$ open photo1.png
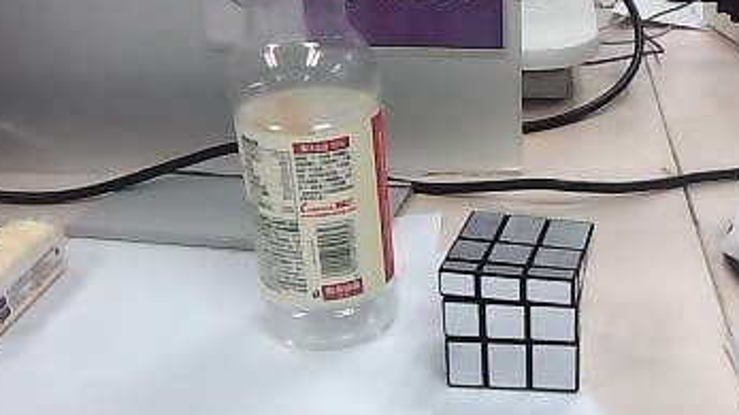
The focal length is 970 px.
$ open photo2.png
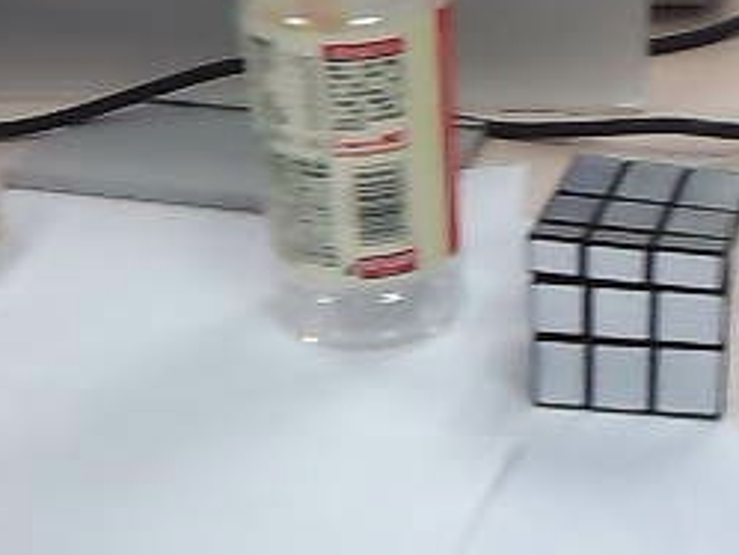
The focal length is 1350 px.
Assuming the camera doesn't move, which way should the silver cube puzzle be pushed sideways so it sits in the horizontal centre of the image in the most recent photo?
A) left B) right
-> A
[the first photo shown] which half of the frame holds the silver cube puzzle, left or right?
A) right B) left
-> A
